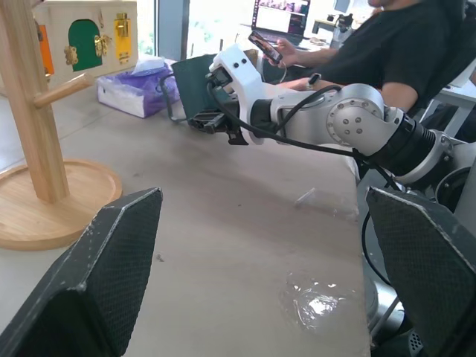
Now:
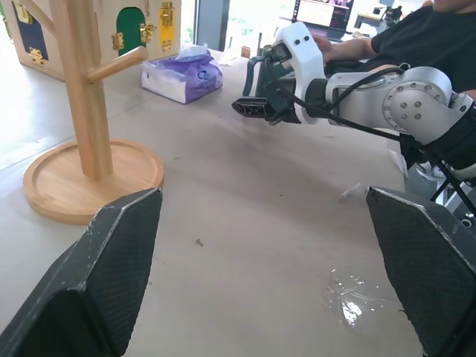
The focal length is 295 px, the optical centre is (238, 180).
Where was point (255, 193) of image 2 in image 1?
[214, 205]
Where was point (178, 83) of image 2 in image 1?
[136, 98]
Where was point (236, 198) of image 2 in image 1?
[195, 211]
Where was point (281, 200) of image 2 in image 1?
[240, 210]
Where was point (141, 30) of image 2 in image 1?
[96, 42]
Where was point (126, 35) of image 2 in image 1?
[79, 48]
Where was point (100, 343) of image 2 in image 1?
on the gripper
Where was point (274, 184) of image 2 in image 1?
[233, 194]
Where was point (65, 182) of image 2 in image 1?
[17, 207]
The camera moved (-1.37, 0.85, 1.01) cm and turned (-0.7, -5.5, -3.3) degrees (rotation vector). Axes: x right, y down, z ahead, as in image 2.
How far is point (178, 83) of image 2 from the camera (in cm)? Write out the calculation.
Same point in image 1: (136, 98)
Lens distortion: small
Without the rotation = (136, 98) rotated by (0.7, 5.5, 3.3) degrees = (171, 92)
Disparity in y = 92 - 83 = 9 px, too small to triangulate
Depth by eye: about 43.8 cm
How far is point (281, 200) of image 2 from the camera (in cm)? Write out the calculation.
Same point in image 1: (240, 210)
Lens distortion: small
Without the rotation = (240, 210) rotated by (0.7, 5.5, 3.3) degrees = (267, 207)
Disparity in x = 267 - 281 = -14 px
Pixels from centre = 267 - 238 = 29 px
Depth = (focal length * move right - pixels from centre * move ahead) / disparity = (295 * (-1.37) - 29 * 1.01) / (-14) = (-404.15 - 29.29) / (-14) = -433.44 / (-14) = 31.0 cm
